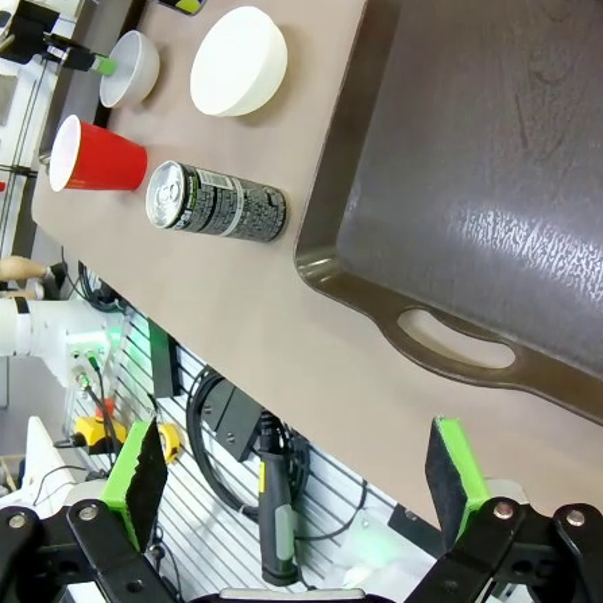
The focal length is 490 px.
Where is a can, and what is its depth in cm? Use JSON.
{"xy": [190, 198], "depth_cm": 35.1}
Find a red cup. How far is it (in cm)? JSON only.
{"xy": [91, 158], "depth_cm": 54.5}
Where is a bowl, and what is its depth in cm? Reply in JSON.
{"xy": [242, 60], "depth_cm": 41.5}
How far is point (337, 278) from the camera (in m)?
0.372
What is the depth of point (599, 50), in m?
0.240
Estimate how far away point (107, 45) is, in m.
0.750
